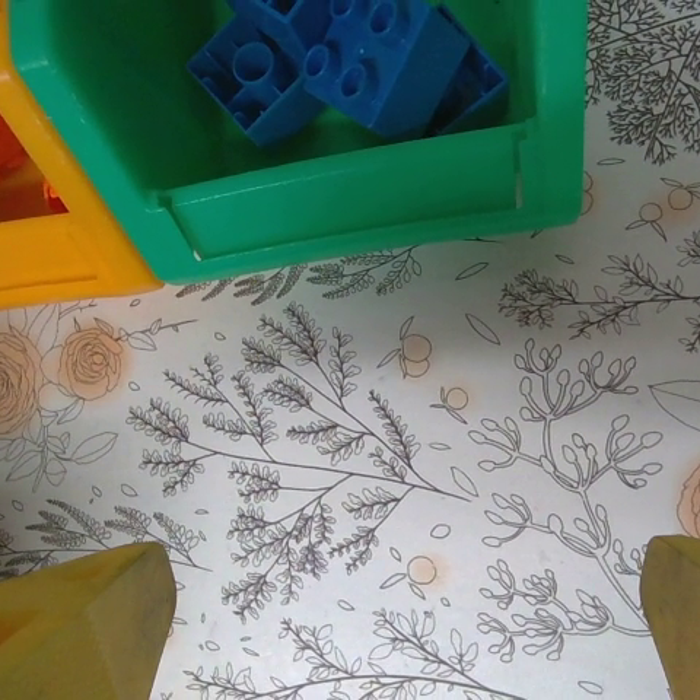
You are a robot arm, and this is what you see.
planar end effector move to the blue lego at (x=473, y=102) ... right 2.0 cm, then up 6.7 cm
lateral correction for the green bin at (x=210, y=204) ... left
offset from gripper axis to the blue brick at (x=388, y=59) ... left 0.4 cm, then up 7.8 cm
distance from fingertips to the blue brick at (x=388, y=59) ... 11.7 cm
